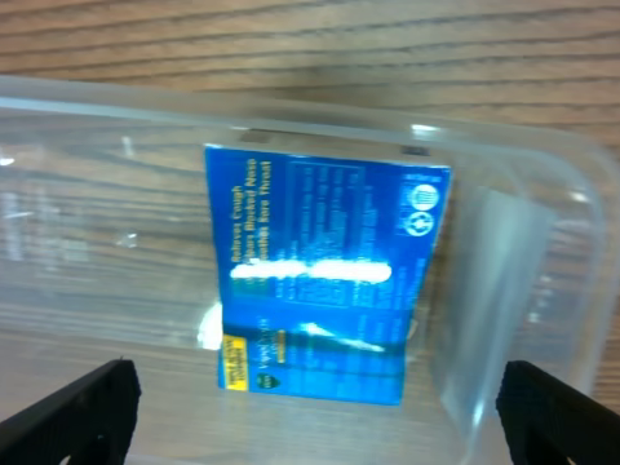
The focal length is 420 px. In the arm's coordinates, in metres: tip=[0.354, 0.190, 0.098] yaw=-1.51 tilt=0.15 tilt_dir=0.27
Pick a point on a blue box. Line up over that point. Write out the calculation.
Blue box: at (326, 221)
Going straight down, the gripper lands at: (318, 279)
Offset right in the image ≈ 0.002 m
Offset up in the image ≈ 0.023 m
Image right, in the arm's axes = (cos(yaw), sin(yaw)) = (cos(-1.51), sin(-1.51)) = (0.061, -0.998)
Image up, in the arm's axes = (-sin(yaw), cos(yaw)) = (0.998, 0.061)
Move = offset right * image right + offset up * image up = 0.002 * (0.061, -0.998) + 0.023 * (0.998, 0.061) = (0.023, -0.001) m
Target = tip + move = (0.354, 0.190) + (0.023, -0.001) = (0.377, 0.189) m
Length of the move = sqrt(0.023^2 + (-0.001)^2) = 0.023 m
Lined up to begin with (within 0.02 m)? 0.023 >= 0.02, so no
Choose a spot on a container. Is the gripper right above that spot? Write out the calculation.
Container: at (60, 271)
Going straight down, the gripper lands at: (318, 279)
Offset right in the image ≈ -0.131 m
Offset up in the image ≈ -0.018 m
Image right, in the arm's axes = (cos(yaw), sin(yaw)) = (cos(-1.51), sin(-1.51)) = (0.061, -0.998)
Image up, in the arm's axes = (-sin(yaw), cos(yaw)) = (0.998, 0.061)
Move = offset right * image right + offset up * image up = -0.131 * (0.061, -0.998) + (-0.018) * (0.998, 0.061) = (-0.026, 0.130) m
Target = tip + move = (0.354, 0.190) + (-0.026, 0.130) = (0.328, 0.320) m
Length of the move = sqrt((-0.026)^2 + 0.130^2) = 0.133 m
Lined up (within 0.02 m)? 0.133 >= 0.02, so no
